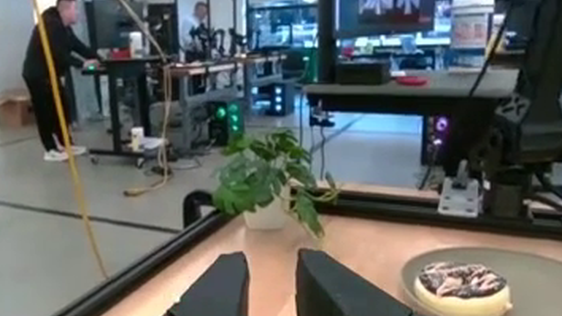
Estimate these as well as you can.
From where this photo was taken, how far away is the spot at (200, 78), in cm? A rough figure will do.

Depth: 487 cm.

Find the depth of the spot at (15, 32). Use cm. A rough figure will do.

Roughly 567 cm.

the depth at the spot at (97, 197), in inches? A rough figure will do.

Depth: 141 in.

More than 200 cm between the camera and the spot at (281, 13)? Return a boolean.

True

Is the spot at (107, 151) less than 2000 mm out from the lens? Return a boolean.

False

